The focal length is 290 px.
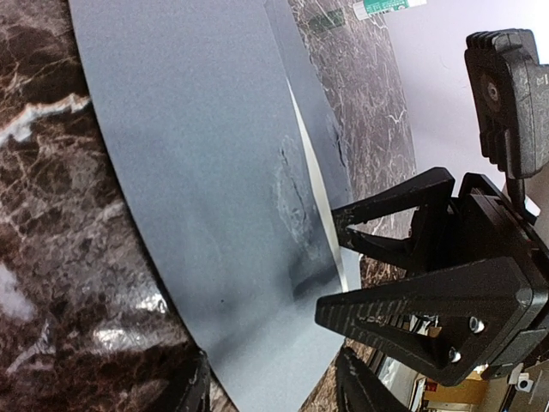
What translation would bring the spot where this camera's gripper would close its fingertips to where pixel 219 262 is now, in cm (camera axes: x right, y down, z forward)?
(-1.9, -3.5, 0.6)

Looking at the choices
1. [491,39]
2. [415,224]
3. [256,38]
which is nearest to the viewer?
[491,39]

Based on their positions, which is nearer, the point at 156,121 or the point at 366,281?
the point at 156,121

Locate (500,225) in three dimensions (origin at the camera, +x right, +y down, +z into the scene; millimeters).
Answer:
(99, 8, 97)

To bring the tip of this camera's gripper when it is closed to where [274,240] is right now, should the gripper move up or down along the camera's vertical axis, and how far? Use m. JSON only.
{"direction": "up", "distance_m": 0.040}

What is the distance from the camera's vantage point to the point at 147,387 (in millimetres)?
76

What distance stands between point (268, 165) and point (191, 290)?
2.24 inches

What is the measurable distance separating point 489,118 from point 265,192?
95 millimetres

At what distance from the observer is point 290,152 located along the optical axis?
12.8cm

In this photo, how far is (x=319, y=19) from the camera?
0.656ft

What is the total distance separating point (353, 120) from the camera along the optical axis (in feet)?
0.771

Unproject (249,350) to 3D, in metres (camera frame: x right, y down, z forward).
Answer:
(-0.007, 0.058, 0.110)

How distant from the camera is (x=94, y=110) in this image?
0.069 m

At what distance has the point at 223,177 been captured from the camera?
10.0 centimetres

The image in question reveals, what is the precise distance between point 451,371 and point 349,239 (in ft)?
0.294

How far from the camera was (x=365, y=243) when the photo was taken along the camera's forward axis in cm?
16.2

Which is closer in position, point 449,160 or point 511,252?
point 511,252

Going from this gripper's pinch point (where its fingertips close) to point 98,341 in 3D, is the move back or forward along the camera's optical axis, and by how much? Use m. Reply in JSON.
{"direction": "back", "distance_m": 0.027}

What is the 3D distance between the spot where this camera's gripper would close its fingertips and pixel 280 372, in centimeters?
4.2

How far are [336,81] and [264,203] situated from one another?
147 mm

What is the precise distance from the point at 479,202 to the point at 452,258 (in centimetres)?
4.1

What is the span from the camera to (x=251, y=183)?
0.110 metres

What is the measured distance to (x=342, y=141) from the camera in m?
0.206

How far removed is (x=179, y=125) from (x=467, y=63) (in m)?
0.111

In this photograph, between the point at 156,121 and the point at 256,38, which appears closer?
the point at 156,121

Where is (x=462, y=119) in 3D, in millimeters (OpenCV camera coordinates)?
(412, -184, 508)

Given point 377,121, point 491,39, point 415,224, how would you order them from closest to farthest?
point 491,39, point 415,224, point 377,121
